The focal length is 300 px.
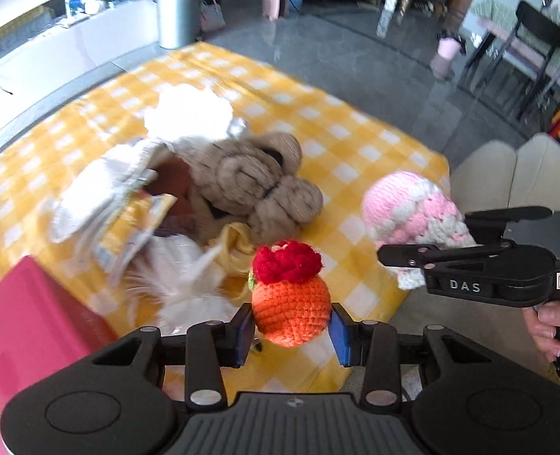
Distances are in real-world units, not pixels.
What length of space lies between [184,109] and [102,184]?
4.87 inches

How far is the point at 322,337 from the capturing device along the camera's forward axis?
0.830 feet

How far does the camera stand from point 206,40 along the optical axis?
1.45 meters

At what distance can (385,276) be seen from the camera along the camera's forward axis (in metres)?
0.29

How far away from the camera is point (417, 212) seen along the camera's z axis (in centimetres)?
20.9

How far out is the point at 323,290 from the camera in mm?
132

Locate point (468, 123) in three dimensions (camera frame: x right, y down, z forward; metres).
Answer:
(1.019, -0.582, 1.333)

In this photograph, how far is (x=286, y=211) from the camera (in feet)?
0.92

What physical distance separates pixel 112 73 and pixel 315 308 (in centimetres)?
161.5

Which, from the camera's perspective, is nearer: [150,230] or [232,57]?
[150,230]

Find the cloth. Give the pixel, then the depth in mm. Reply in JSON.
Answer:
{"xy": [357, 148], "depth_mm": 400}

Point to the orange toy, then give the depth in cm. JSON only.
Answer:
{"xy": [291, 311], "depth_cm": 12.3}

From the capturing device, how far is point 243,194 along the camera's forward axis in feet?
0.90

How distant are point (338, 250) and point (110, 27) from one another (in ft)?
5.51

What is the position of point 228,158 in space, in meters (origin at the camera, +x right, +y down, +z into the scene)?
(-0.048, -0.065, 0.274)

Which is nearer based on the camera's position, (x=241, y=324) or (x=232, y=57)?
(x=241, y=324)

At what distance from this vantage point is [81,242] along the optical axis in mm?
220

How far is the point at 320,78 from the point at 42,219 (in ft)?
4.36

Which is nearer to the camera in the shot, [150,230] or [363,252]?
[150,230]
